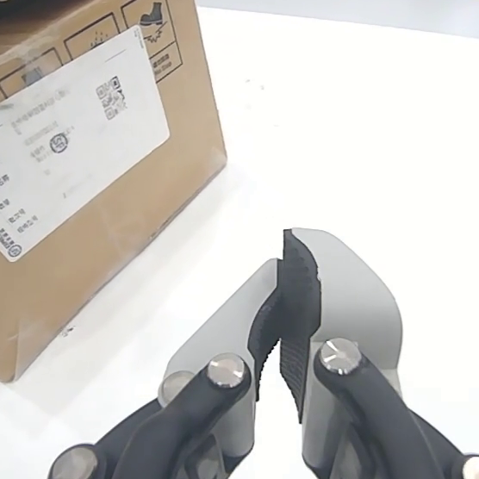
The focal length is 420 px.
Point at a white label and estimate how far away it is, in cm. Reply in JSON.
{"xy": [29, 162], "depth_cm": 21.4}
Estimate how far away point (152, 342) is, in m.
0.274
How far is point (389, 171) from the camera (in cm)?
35.2
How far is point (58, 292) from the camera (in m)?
0.266
